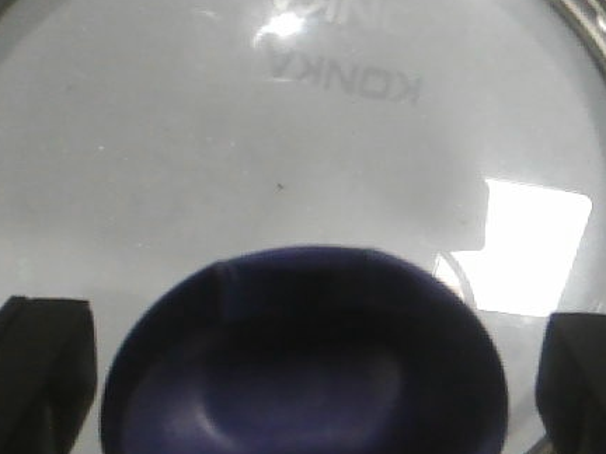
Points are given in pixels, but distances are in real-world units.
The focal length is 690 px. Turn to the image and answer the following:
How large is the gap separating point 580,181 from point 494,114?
26mm

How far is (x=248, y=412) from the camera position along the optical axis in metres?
0.112

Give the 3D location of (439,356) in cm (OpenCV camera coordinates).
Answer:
(2.1, 2.0, 10.7)

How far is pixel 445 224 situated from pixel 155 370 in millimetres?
79

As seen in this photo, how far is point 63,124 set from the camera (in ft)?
0.475

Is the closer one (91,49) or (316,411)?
(316,411)

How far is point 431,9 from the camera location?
0.458ft

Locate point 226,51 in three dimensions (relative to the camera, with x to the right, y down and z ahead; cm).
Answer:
(-1.6, -3.6, 14.1)

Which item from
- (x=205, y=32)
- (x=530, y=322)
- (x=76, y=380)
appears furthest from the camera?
(x=530, y=322)

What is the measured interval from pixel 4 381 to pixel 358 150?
8.8 centimetres

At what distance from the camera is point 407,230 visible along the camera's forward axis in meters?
0.157

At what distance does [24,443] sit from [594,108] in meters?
0.127

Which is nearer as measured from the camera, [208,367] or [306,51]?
[208,367]

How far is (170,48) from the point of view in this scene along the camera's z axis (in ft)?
0.461

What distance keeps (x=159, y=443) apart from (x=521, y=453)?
109 millimetres

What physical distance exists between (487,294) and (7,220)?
0.110 metres

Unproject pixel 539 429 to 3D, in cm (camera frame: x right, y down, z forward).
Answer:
(6.0, 5.2, 17.8)

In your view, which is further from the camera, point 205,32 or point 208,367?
point 205,32

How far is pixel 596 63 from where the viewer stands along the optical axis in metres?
0.144

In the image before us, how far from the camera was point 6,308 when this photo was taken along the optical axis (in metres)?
0.100

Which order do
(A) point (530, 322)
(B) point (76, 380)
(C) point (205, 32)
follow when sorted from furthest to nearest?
(A) point (530, 322) → (C) point (205, 32) → (B) point (76, 380)

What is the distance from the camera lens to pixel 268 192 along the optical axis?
0.498 feet

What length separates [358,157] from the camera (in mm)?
150
